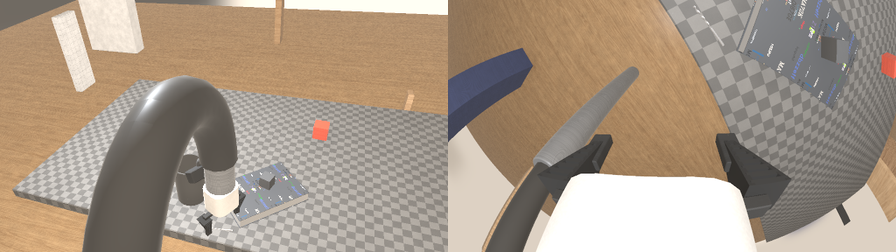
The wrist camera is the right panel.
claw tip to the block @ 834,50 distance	8.6 in.
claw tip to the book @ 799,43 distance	7.5 in.
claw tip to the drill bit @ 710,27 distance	5.6 in.
